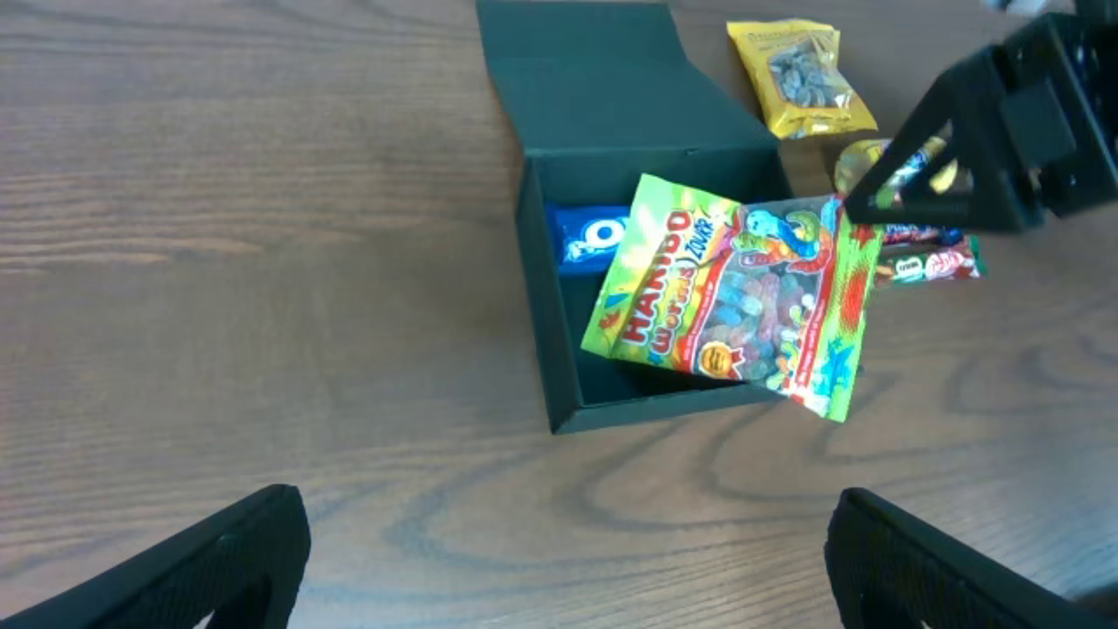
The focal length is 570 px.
The range from the camera to the candy at (731, 297) is 369 mm.
Edge to edge, the candy at (731, 297) spans 118 mm.
Measured along its longest side, the candy at (731, 297) is about 169 mm.
Going straight from the candy at (731, 297) to the blue biscuit pack at (587, 226) covers 119 mm.
